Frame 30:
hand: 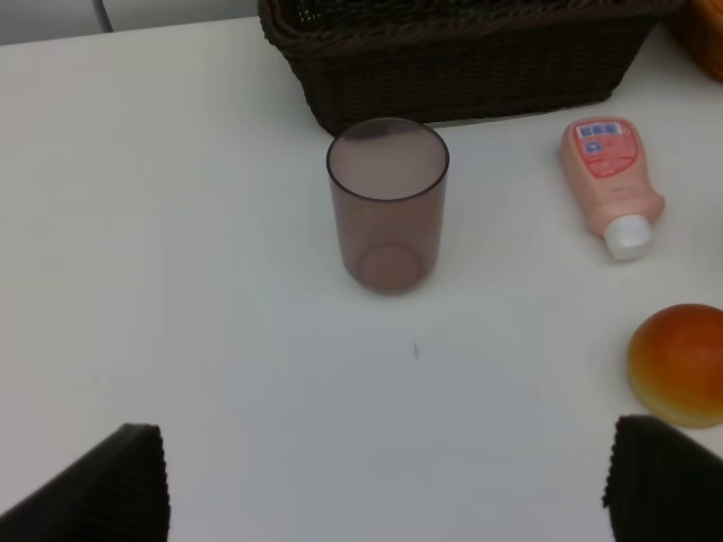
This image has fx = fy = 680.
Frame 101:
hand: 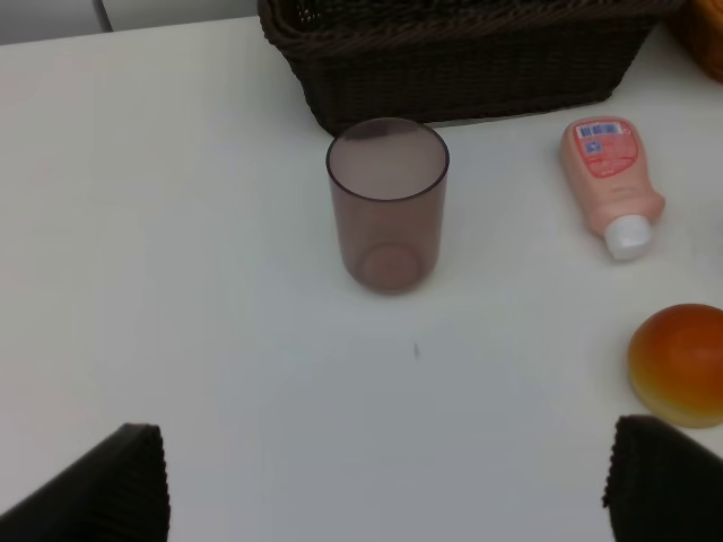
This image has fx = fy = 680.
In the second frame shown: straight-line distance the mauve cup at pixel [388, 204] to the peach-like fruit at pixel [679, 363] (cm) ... 16.8
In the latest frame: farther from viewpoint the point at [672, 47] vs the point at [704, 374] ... point at [672, 47]
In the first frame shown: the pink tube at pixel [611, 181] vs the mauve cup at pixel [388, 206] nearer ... mauve cup
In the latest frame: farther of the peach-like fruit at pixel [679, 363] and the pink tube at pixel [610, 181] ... pink tube
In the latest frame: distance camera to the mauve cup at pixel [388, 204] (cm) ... 35.8
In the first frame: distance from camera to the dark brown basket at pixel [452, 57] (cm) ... 46.7
